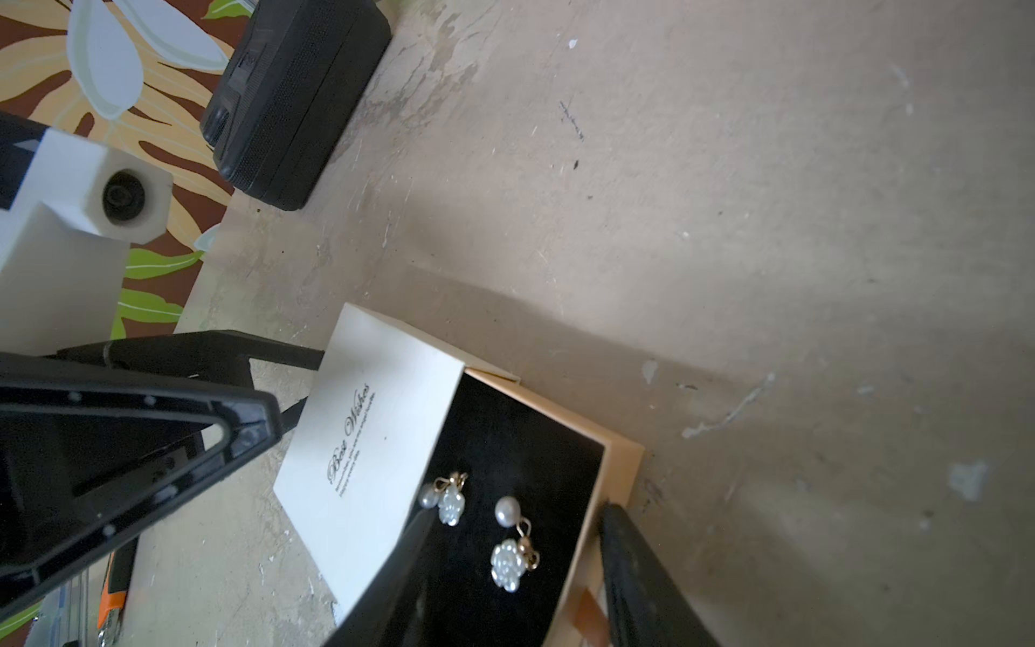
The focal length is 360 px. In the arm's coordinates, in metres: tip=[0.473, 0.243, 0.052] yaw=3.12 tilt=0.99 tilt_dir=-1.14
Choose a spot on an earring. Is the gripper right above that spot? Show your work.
Earring: pixel (515, 558)
Going straight down, the gripper lands at: (535, 526)
Error right in the image ~ -0.006 m
Error up in the image ~ -0.007 m
Image right, in the arm's axes = (cos(yaw), sin(yaw)) = (cos(3.12), sin(3.12)) = (-1.000, 0.022)
Image up, in the arm's axes = (-sin(yaw), cos(yaw)) = (-0.022, -1.000)
Move = error right * image right + error up * image up = -0.006 * (-1.000, 0.022) + (-0.007) * (-0.022, -1.000) = (0.006, 0.007) m
Target = tip + move = (0.473, 0.243) + (0.006, 0.007) = (0.479, 0.250) m
Length of the move = sqrt(0.006**2 + 0.007**2) = 0.009 m
Lined up (within 0.02 m)? 0.009 < 0.02, so yes
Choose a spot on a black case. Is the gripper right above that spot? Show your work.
Black case: pixel (307, 55)
Going straight down, the gripper lands at: (535, 526)
Error right in the image ~ -0.191 m
Error up in the image ~ 0.306 m
Image right, in the arm's axes = (cos(yaw), sin(yaw)) = (cos(3.12), sin(3.12)) = (-1.000, 0.022)
Image up, in the arm's axes = (-sin(yaw), cos(yaw)) = (-0.022, -1.000)
Move = error right * image right + error up * image up = -0.191 * (-1.000, 0.022) + 0.306 * (-0.022, -1.000) = (0.184, -0.310) m
Target = tip + move = (0.473, 0.243) + (0.184, -0.310) = (0.657, -0.067) m
Length of the move = sqrt(0.184**2 + (-0.310)**2) = 0.360 m
Lined up (within 0.02 m)? 0.360 >= 0.02, so no
